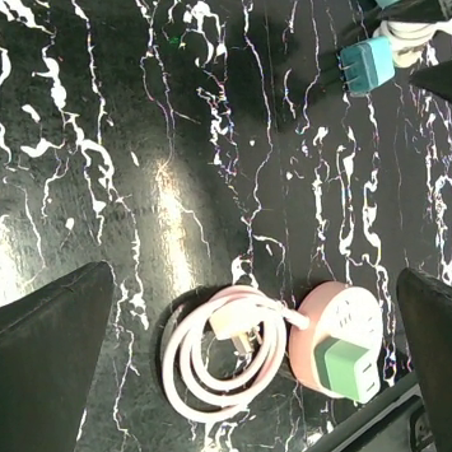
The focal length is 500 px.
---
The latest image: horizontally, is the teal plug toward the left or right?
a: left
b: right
b
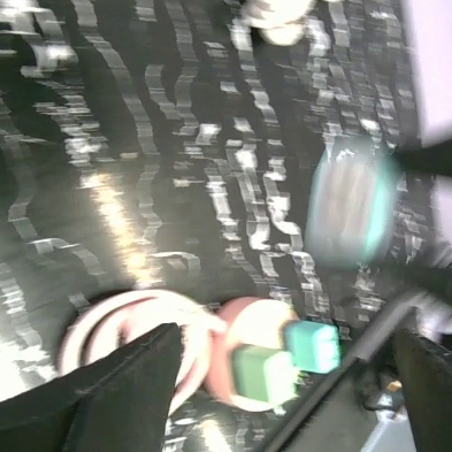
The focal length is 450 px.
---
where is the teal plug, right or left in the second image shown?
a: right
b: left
a
